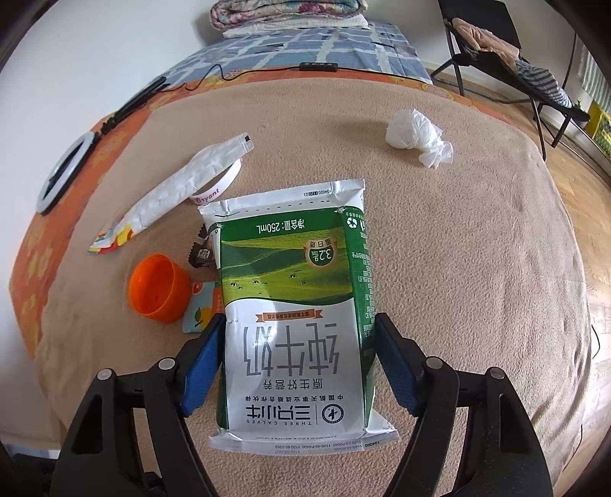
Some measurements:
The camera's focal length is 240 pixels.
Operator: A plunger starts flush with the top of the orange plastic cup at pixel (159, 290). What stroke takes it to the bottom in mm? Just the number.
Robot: 20
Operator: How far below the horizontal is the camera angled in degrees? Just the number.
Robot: 63
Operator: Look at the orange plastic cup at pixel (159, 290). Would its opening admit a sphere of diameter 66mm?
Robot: No
